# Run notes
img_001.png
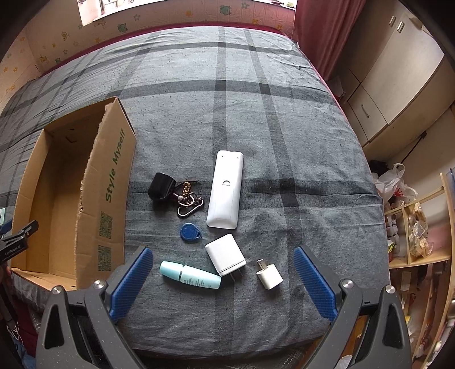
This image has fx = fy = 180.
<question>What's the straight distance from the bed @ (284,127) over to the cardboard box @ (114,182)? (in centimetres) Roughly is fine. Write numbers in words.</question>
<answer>thirty-five centimetres</answer>
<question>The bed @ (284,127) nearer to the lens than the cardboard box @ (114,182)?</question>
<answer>no</answer>
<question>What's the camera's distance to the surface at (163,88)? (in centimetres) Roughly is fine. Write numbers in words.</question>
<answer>thirty-eight centimetres</answer>
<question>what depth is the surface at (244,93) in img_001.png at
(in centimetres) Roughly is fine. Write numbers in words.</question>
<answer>thirty-eight centimetres</answer>
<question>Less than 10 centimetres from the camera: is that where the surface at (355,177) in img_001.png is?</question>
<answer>no</answer>
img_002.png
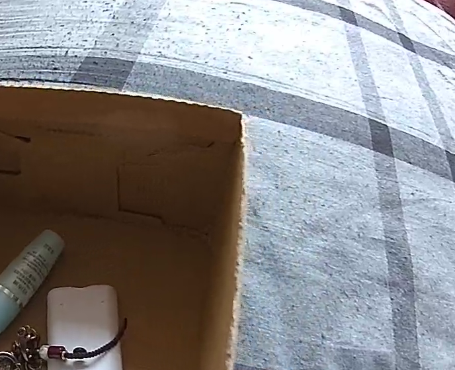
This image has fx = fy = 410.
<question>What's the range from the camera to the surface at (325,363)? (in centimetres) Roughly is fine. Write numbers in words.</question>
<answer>twenty-seven centimetres</answer>
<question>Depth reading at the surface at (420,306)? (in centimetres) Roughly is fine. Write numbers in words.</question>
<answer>thirty-two centimetres</answer>
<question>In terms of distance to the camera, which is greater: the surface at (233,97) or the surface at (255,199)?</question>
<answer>the surface at (233,97)</answer>
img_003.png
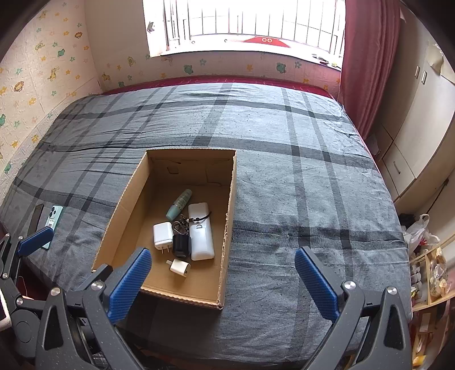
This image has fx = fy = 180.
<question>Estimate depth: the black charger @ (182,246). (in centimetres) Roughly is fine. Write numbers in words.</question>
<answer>thirty-two centimetres</answer>
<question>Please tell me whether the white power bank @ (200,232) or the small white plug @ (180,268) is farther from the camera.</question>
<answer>the white power bank</answer>
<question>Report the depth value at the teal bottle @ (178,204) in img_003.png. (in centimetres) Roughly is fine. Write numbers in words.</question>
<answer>thirty-nine centimetres</answer>
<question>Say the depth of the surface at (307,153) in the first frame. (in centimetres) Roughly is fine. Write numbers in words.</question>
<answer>thirty-three centimetres</answer>
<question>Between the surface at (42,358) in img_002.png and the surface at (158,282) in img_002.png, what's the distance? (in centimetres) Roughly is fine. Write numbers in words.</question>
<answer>ten centimetres</answer>
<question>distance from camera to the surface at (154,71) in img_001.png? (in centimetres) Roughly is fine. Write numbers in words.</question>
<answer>forty-one centimetres</answer>
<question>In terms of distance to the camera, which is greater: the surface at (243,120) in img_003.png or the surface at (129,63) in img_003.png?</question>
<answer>the surface at (129,63) in img_003.png</answer>
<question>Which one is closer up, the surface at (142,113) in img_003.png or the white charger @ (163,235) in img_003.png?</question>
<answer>the white charger @ (163,235) in img_003.png</answer>
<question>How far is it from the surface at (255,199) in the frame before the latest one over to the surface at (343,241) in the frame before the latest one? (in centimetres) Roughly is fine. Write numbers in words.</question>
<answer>eight centimetres</answer>
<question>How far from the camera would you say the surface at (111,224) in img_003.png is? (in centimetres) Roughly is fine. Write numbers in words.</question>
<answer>twenty-seven centimetres</answer>
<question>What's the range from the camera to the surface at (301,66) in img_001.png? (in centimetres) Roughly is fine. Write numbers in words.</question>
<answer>forty-six centimetres</answer>
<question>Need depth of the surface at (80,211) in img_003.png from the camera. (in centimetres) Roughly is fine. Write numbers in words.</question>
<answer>forty-one centimetres</answer>
